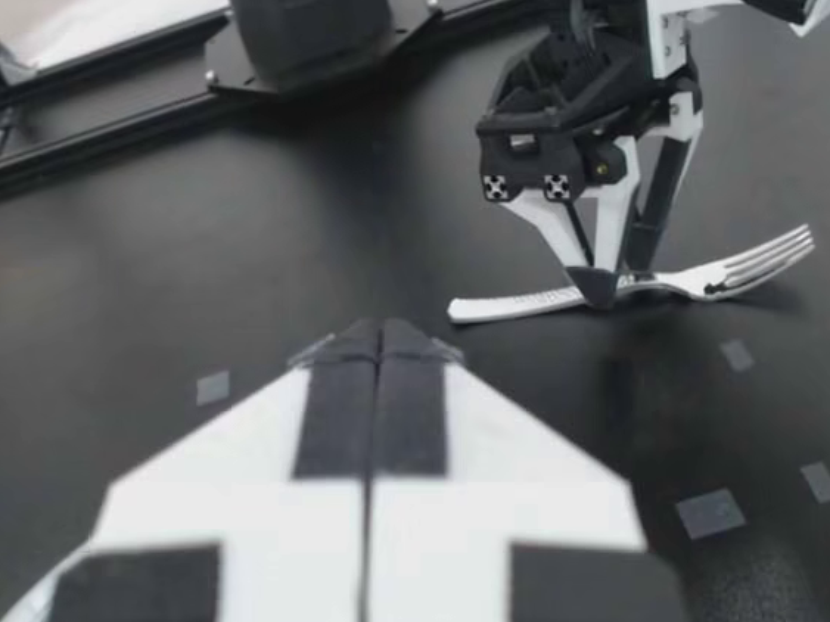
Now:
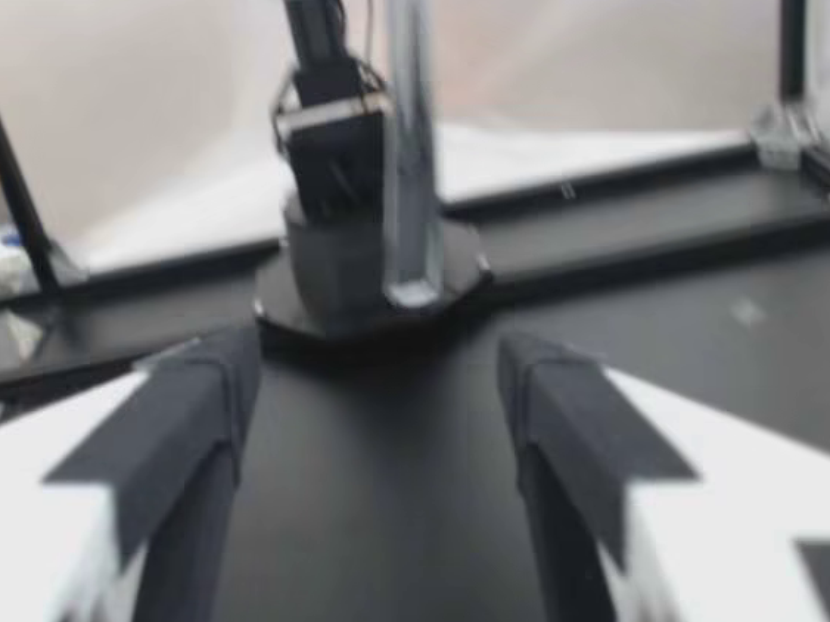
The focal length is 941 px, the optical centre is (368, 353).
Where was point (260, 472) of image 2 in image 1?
[227, 225]
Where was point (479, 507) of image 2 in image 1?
[440, 225]
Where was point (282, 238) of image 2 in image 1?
[226, 8]
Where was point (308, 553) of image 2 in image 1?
[280, 287]
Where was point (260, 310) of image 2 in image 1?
[210, 77]
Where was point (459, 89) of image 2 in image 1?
out of view
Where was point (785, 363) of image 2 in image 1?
[735, 54]
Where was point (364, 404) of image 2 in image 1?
[323, 151]
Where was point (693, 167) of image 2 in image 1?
out of view
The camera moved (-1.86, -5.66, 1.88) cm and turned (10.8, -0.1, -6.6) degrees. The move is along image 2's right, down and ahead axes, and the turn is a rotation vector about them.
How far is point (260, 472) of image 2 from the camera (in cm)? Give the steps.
Match in image 1: (227, 225)
Lens distortion: small
With the camera's turn undone = (227, 225) rotated by (-10.8, 0.1, 6.6) degrees = (235, 388)
Shift in y = 388 - 472 = -84 px
Pixels from centre = 388 - 353 = 35 px
Depth = (focal length · move down - pixels from centre · move ahead) / shift = (941 · (-5.66) - 35 · 1.88) / (-84) = (-5326.06 - 65.8) / (-84) = -5391.86 / (-84) = 64.2 cm
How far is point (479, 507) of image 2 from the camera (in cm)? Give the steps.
Match in image 1: (440, 225)
Lens distortion: small
With the camera's turn undone = (440, 225) rotated by (-10.8, 0.1, 6.6) degrees = (445, 412)
Shift in y = 412 - 507 = -95 px
Pixels from centre = 412 - 353 = 59 px
Depth = (focal length · move down - pixels from centre · move ahead) / shift = (941 · (-5.66) - 59 · 1.88) / (-95) = (-5326.06 - 110.92) / (-95) = -5436.98 / (-95) = 57.2 cm
